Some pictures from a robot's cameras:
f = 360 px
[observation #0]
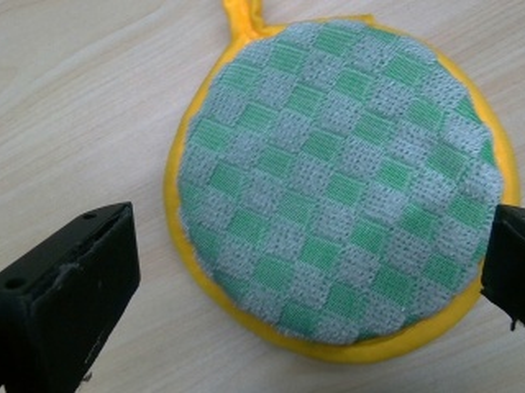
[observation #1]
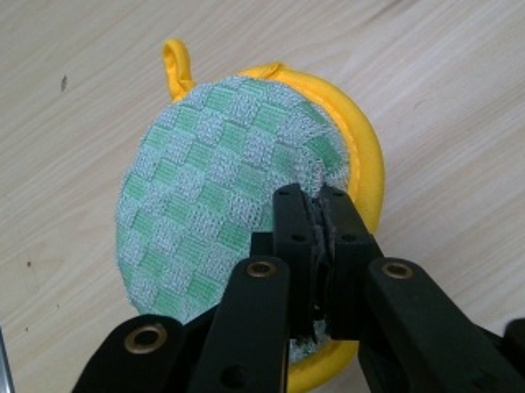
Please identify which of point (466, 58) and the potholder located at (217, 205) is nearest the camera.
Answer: the potholder located at (217, 205)
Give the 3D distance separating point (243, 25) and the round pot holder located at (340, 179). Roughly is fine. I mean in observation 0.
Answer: 0.07 m
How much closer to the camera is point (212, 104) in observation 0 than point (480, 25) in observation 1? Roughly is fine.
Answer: 0.09 m
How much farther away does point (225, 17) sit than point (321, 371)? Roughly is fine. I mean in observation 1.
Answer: 0.17 m
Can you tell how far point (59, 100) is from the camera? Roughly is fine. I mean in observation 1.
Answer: 0.30 m
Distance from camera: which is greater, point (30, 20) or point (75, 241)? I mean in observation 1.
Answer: point (30, 20)
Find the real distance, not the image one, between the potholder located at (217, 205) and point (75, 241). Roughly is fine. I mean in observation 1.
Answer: 0.17 m
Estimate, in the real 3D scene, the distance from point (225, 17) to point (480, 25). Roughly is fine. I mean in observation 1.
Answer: 0.18 m
